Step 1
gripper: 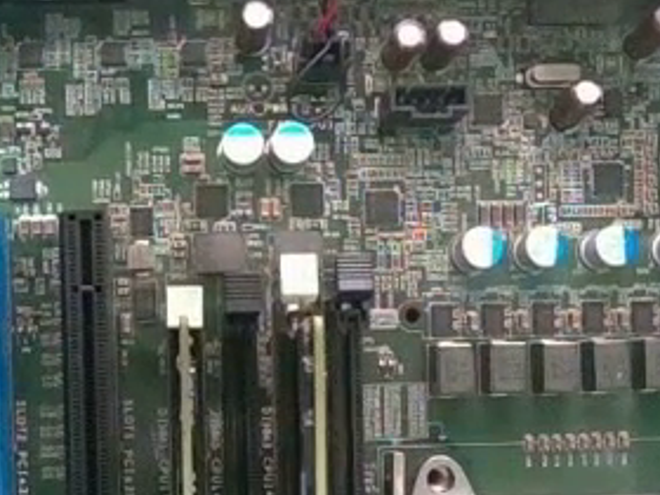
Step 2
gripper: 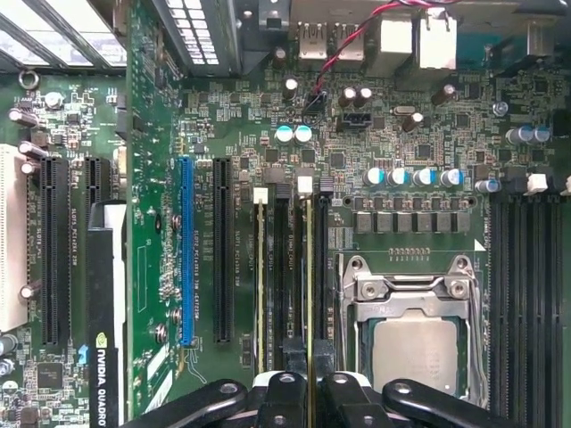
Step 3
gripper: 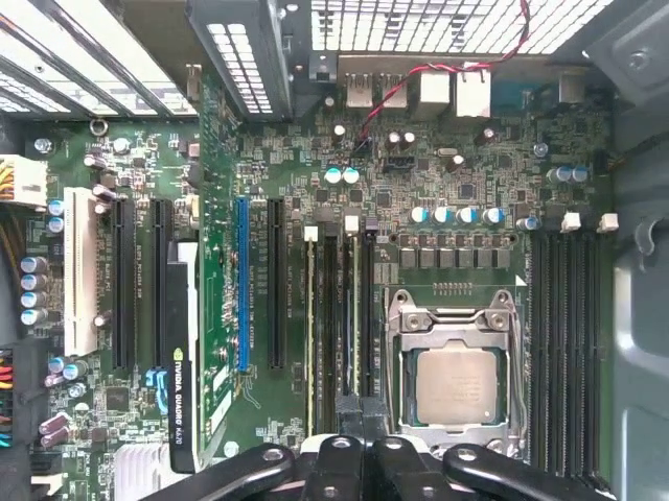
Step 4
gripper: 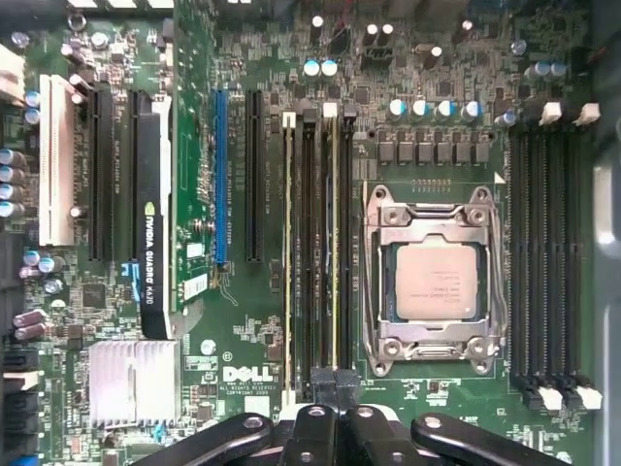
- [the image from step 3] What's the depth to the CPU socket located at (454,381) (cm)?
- The CPU socket located at (454,381) sits about 22.1 centimeters away.
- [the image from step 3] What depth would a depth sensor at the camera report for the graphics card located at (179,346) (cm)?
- About 15.5 centimeters from the camera.
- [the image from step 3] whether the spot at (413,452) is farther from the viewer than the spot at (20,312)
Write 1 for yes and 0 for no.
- 0
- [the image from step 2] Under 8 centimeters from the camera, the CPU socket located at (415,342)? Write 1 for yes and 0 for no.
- 0
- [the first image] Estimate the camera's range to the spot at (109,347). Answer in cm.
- I'd say 17.3 centimeters.
